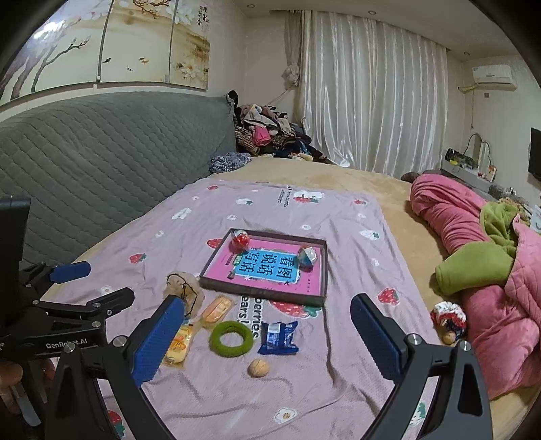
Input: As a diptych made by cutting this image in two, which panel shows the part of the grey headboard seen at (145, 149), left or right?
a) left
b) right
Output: a
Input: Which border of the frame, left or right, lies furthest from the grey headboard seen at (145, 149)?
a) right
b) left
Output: a
